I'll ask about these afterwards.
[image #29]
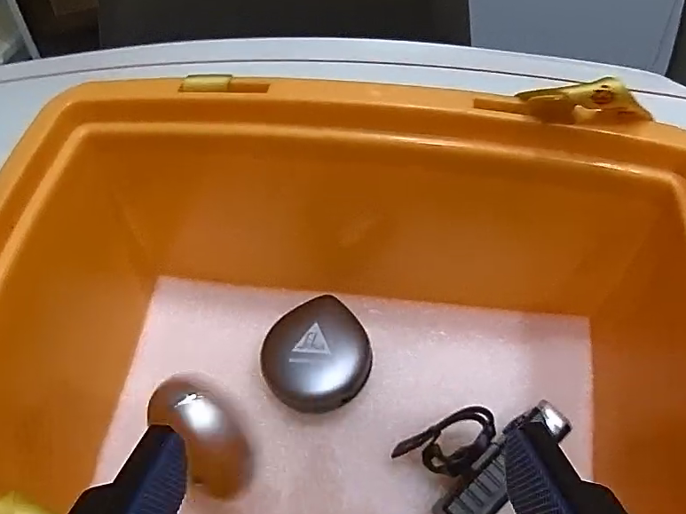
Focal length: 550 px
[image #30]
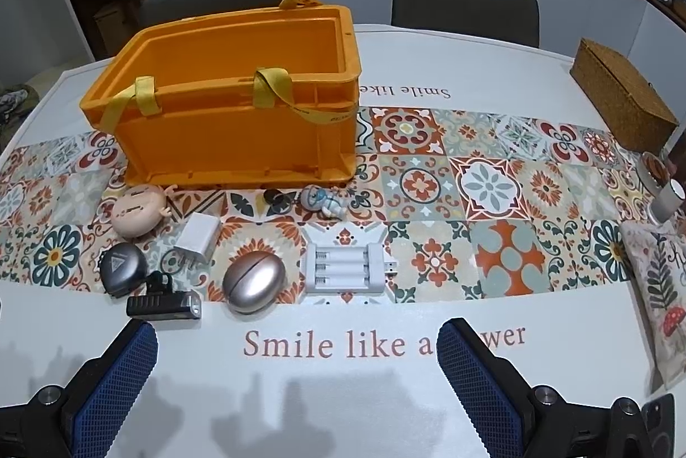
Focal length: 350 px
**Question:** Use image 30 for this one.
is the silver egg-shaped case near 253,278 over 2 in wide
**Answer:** Yes.

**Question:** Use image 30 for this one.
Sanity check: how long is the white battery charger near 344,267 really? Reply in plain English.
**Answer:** 3.6 in end to end.

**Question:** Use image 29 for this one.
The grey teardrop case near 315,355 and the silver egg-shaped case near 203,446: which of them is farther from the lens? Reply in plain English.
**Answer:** The grey teardrop case is more distant.

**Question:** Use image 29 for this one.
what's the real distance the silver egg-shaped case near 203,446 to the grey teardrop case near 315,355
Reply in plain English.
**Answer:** About 3.1 in, straight-line.

